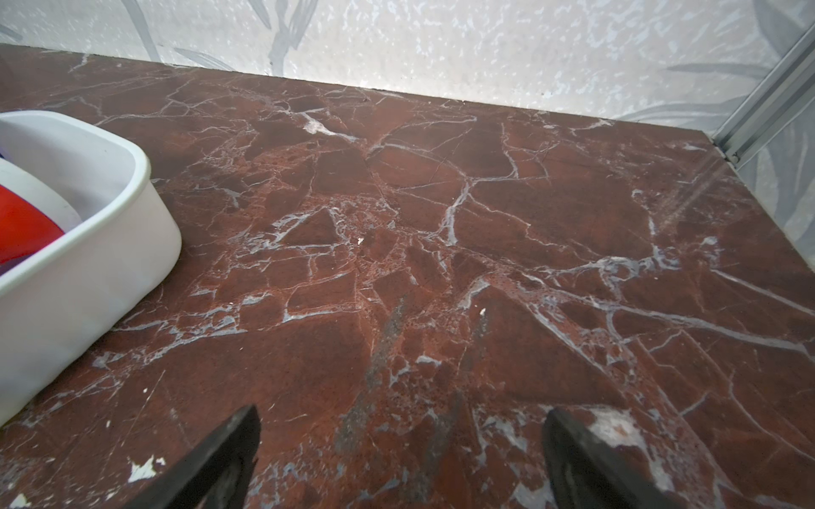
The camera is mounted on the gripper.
the white storage box at x=66, y=294 forward separation from fingertips along the gripper's axis (centimetres) = 5.3
the white storage box at x=66, y=294 lateral side vs the fingertips = left
Hand cam up/down from the gripper's centerline for the white storage box at x=66, y=294 = up
